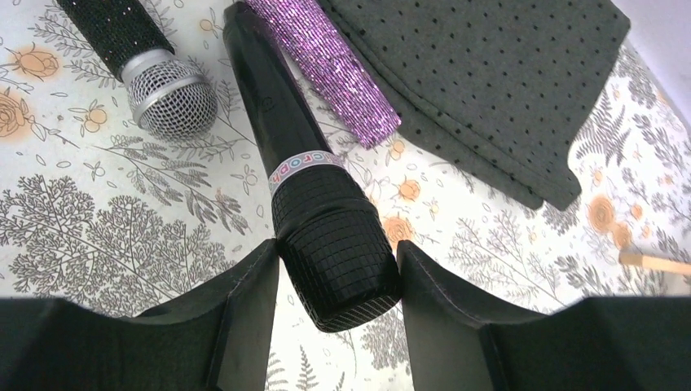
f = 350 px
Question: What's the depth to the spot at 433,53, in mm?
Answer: 302mm

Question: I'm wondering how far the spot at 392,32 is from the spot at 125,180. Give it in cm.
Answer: 22.4cm

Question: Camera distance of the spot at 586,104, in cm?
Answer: 35.2cm

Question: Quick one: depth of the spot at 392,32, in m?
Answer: 0.277m

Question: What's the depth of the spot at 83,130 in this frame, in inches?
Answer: 8.9in

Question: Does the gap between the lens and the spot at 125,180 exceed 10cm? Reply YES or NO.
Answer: YES

